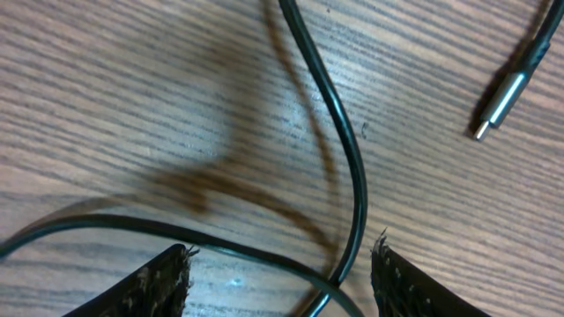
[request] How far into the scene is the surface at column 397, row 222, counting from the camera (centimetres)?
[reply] 12.6
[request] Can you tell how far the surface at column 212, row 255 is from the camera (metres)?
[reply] 0.119
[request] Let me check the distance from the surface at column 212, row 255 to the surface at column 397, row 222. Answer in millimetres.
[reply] 81
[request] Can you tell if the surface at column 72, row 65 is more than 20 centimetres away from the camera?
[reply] no
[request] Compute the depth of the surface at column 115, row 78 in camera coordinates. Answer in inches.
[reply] 4.1
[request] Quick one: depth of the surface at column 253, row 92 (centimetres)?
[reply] 11.0
